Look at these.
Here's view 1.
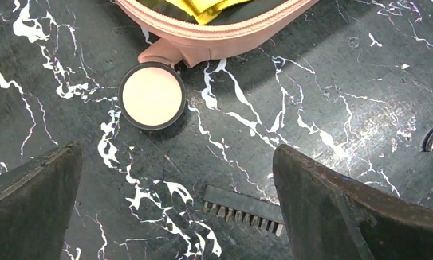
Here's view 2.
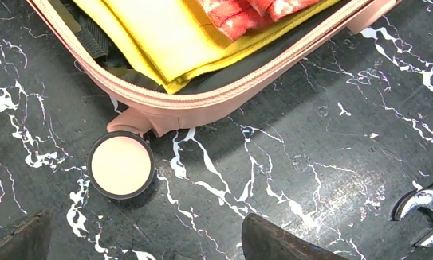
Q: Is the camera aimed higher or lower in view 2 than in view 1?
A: higher
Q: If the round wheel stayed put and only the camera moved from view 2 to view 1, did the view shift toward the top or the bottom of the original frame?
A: the bottom
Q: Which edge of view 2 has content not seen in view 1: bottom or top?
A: top
